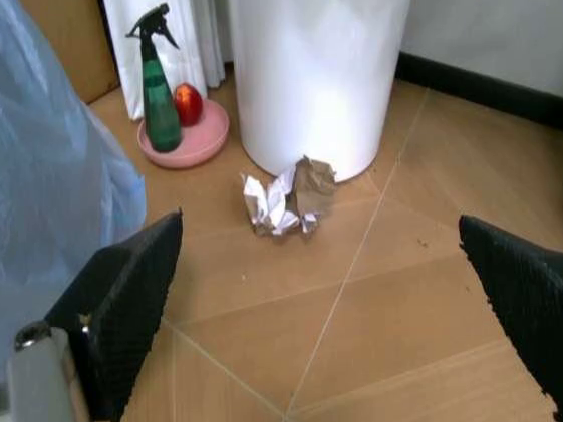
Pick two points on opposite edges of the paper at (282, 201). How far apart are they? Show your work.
Real span ≈ 16.4 cm
Endpoints: (249, 212), (334, 186)
Span in the image = √((334 − 249)² + (212 − 186)²) = 89 px
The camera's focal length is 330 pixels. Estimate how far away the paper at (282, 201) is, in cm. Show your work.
Distance from the camera = focal length × real span ÷ span in the image = 330 × 16.4 ÷ 89 = 60.8 cm
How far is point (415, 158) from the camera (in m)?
0.759
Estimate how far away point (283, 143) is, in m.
0.656
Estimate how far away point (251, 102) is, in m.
0.669
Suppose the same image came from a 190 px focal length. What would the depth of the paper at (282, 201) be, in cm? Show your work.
Distance from the camera = focal length × real span ÷ span in the image = 190 × 16.4 ÷ 89 = 35.0 cm
